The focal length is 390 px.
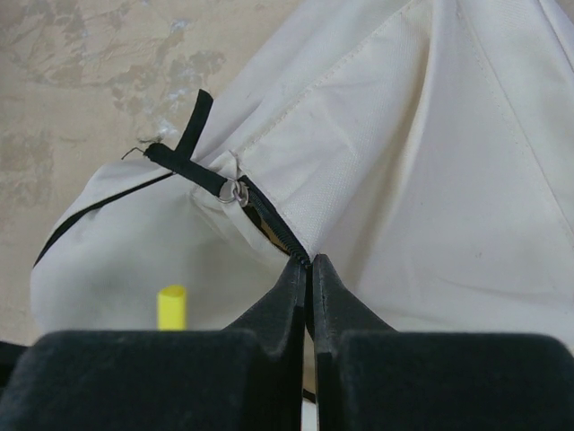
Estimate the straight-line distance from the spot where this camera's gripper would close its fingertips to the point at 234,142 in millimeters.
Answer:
79

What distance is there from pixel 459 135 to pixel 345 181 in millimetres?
125

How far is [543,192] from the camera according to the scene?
0.843 feet

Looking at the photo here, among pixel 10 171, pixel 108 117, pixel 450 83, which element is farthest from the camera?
pixel 10 171

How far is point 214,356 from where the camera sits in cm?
3.4

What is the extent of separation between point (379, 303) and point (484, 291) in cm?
7.5

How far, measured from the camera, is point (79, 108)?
423mm

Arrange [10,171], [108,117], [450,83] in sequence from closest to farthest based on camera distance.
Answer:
[450,83] < [108,117] < [10,171]

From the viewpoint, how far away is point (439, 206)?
266 mm

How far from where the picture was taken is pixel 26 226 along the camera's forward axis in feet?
1.434

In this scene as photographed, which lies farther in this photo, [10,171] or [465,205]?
[10,171]

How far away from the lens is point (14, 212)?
1.452 feet

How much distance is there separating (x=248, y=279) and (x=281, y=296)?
5.12 inches

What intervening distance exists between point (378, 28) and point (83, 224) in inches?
8.02

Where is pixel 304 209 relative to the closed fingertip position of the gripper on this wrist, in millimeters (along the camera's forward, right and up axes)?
(22, -1, 20)

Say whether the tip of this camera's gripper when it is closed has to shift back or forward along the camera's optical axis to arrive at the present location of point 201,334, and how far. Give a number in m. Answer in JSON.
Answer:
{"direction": "back", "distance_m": 0.114}

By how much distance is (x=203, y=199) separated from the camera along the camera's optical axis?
209 mm

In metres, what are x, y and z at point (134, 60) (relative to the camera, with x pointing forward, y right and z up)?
(0.405, -0.154, 0.156)

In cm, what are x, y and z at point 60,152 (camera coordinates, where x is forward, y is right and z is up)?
(42.8, -23.9, 6.7)

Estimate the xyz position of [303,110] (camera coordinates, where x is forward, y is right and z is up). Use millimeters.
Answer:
(194, 8, 52)

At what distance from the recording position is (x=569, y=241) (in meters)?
0.254

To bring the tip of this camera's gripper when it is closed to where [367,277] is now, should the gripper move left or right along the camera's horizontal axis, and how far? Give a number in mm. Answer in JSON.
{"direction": "right", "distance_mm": 47}

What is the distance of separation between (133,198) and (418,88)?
181 mm

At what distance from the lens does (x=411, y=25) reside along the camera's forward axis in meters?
0.218

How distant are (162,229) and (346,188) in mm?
107

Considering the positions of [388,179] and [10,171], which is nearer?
[388,179]

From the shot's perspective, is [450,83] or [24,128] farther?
[24,128]
